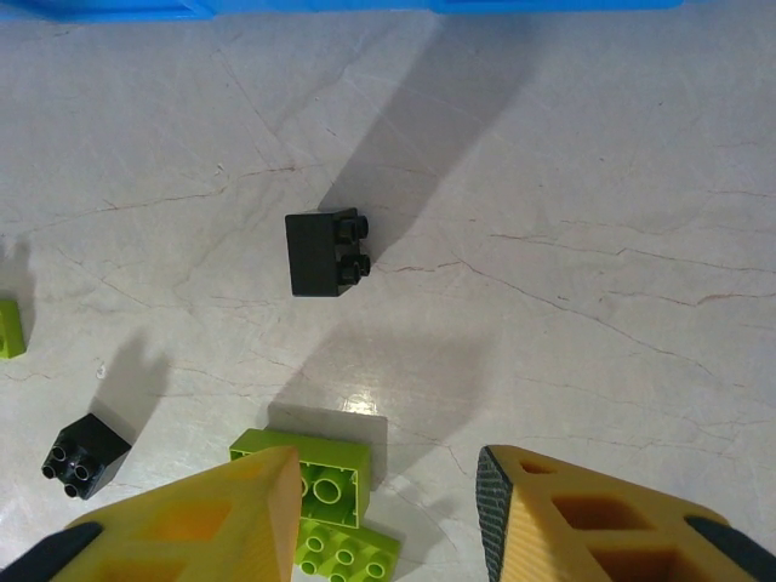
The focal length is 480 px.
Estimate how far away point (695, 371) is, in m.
0.185
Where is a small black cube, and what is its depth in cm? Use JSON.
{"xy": [325, 254], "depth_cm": 17.7}
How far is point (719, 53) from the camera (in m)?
0.159
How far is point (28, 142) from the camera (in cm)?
23.5
